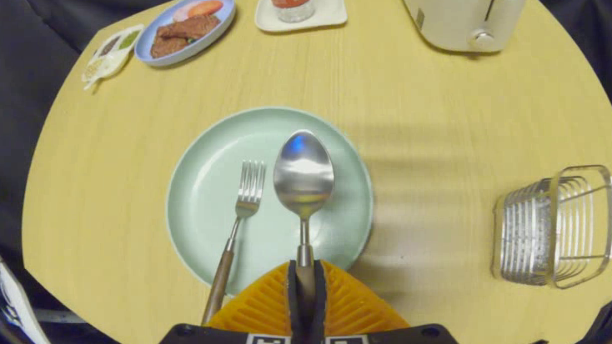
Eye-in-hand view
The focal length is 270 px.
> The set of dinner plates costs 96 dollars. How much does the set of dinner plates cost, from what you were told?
96 dollars.
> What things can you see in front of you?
I can see a spoon, a fork, a pale green plate, a wire basket, a blue plate of food, a small divided dish, a white dish with a glass on it, and part of a white appliance on a table.
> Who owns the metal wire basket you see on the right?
I can't tell from the photo.
> Check whether the distance from the camera to the point at (243,305) exceeds 20 centimetres. Answer in JSON.
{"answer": false}
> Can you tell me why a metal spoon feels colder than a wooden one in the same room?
Metal conducts heat away from the hand faster than wood does.
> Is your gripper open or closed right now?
Closed around the spoon's handle.
